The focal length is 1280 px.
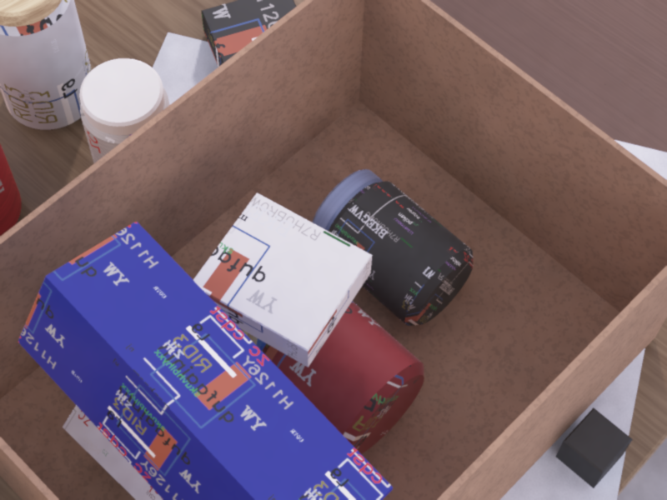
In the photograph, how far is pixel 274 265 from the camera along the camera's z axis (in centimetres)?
79.6

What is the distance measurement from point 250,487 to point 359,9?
15.66 inches

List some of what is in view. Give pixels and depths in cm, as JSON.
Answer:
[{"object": "jar", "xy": [398, 246], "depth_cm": 88.2}, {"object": "box", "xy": [283, 278], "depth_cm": 79.2}]

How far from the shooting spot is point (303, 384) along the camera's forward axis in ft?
2.723

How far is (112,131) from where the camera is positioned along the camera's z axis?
2.939 ft

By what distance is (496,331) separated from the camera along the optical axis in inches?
36.53

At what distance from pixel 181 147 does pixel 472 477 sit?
0.302 meters

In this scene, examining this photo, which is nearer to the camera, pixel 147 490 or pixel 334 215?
pixel 147 490

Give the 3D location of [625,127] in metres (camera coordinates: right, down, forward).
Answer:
(0.319, -0.133, 1.400)

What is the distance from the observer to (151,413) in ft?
2.235

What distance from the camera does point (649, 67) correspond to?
1303mm

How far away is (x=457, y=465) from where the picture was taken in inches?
34.60

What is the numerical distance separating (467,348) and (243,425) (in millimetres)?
281

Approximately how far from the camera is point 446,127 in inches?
37.32

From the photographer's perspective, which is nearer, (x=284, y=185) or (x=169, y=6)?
(x=284, y=185)

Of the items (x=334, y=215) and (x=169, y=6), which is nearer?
(x=334, y=215)

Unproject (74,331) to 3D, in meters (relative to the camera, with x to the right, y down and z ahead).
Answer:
(-0.140, 0.044, 0.691)

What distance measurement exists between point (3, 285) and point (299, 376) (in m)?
0.196
